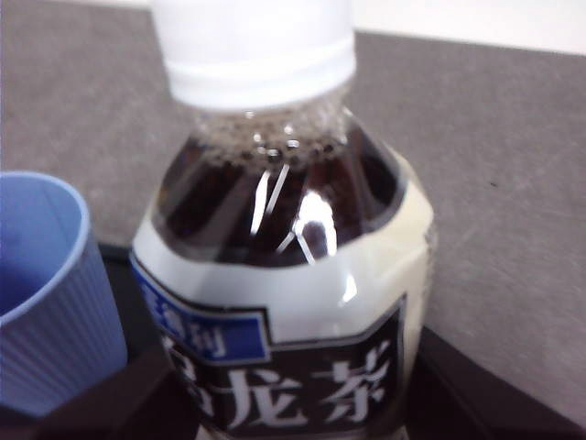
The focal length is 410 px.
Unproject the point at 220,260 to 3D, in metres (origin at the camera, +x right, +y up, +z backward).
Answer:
(-0.012, -0.006, -0.060)

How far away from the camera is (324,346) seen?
0.208ft

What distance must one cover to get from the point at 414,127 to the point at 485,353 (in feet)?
0.770

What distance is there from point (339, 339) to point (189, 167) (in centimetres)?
3.6

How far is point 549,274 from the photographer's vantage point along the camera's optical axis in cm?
29.1

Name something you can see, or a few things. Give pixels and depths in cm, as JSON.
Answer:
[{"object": "bottle", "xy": [284, 302], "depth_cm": 5.9}]

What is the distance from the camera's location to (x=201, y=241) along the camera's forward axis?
6.1cm

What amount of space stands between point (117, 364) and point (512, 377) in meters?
0.220

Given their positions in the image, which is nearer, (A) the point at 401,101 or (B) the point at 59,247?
(B) the point at 59,247

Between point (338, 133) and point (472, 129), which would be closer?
point (338, 133)

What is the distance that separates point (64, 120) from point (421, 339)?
0.410 metres

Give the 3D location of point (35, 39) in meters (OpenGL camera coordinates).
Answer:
(-0.328, 0.221, -0.511)

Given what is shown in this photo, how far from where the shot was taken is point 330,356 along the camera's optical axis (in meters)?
0.065

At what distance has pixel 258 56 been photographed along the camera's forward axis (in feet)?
0.173

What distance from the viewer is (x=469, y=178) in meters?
0.360

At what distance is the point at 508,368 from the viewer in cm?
24.4

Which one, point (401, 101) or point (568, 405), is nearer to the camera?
point (568, 405)

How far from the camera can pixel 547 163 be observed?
37.8 cm
